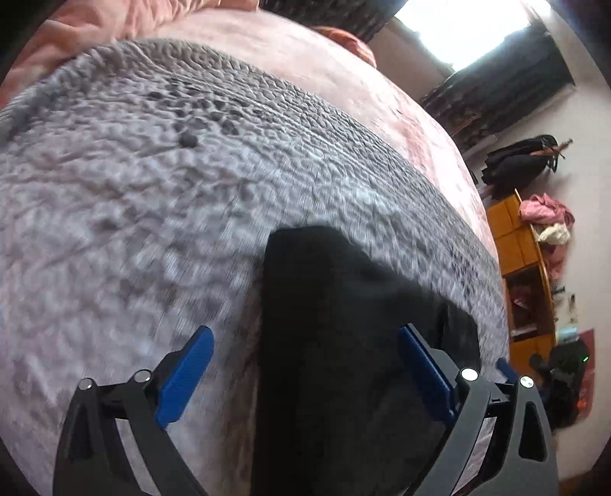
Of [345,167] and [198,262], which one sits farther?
[345,167]

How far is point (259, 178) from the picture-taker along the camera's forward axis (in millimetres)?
246

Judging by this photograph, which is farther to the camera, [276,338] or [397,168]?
[397,168]

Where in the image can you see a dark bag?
(523, 160)

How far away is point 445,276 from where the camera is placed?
1.287ft

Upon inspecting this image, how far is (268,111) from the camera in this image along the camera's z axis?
297mm

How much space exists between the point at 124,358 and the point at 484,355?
2.173 ft

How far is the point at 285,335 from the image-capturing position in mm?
165

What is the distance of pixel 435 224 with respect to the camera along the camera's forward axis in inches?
17.34

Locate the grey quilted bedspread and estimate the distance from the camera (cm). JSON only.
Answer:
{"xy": [153, 191], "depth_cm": 17.9}

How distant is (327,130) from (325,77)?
283mm

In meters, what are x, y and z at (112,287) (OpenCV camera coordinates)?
(-0.153, 0.021, 0.140)

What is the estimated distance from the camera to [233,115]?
0.259 metres

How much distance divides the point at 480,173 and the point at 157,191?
3.362 metres

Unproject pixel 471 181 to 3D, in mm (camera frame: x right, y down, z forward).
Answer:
(833, -395, 912)

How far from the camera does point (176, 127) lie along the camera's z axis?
0.210 m

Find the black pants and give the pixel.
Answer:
(344, 343)

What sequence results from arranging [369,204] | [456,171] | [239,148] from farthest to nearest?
[456,171] → [369,204] → [239,148]

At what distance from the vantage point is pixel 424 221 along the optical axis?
16.22 inches

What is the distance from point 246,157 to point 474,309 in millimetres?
558
